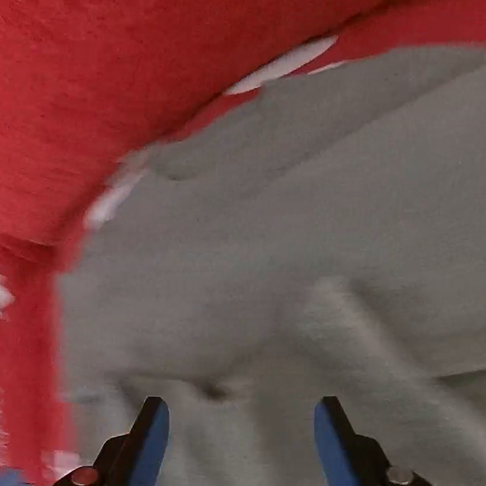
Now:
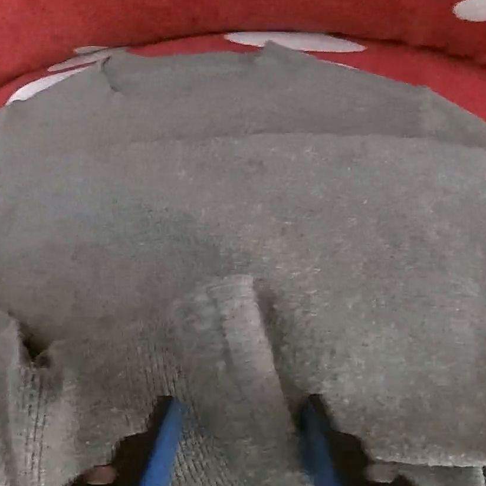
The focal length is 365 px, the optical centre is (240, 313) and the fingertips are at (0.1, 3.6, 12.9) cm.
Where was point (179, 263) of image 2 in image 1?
[286, 289]
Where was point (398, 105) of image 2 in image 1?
[384, 77]
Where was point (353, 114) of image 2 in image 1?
[356, 106]
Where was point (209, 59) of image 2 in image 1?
[228, 120]
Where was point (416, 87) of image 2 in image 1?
[389, 51]
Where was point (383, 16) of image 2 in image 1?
[327, 8]
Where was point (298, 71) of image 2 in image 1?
[298, 93]
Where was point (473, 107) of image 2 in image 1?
[440, 35]
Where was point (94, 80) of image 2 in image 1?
[157, 179]
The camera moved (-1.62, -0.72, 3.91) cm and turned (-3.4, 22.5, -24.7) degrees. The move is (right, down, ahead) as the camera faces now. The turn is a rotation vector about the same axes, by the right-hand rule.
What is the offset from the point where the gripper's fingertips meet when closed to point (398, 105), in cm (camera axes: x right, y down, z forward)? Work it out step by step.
Match in image 1: (384, 77)
Lens distortion: too large to triangulate
Estimated depth ≈ 16.9 cm
Right of the camera ≈ 9.0 cm
Down from the camera ≈ -11.8 cm
From the fingertips = (right, down, depth) - fingertips = (9.0, -11.8, 16.9) - (0.1, 3.6, 12.9) = (8.9, -15.4, 4.0) cm
Between the fingers? no
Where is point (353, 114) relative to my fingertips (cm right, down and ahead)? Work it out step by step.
Match in image 1: (356, 106)
Lens distortion: too large to triangulate
Estimated depth ≈ 17.4 cm
Right of the camera ≈ 6.3 cm
Down from the camera ≈ -11.1 cm
From the fingertips = (right, down, depth) - fingertips = (6.3, -11.1, 17.4) - (0.1, 3.6, 12.9) = (6.2, -14.7, 4.5) cm
Between the fingers? no
